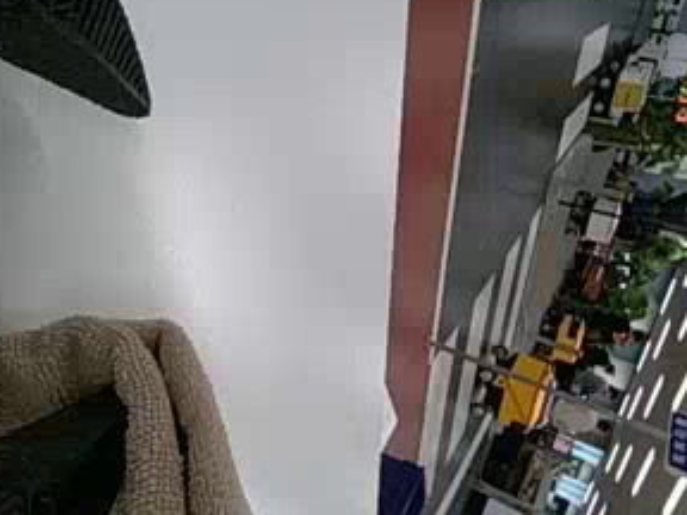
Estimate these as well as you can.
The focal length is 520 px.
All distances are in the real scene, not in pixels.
Straight-line distance, pixel column 34, row 53 to pixel column 258, row 234: 167 mm.
Of pixel column 258, row 234 and pixel column 32, row 232, the shallower in depth is pixel column 32, row 232.
Pixel column 25, row 401 and pixel column 645, row 444 differ in depth, and the closer of them is pixel column 25, row 401.
Going straight from pixel column 568, row 153 to pixel column 588, row 113 covers 1168 mm.
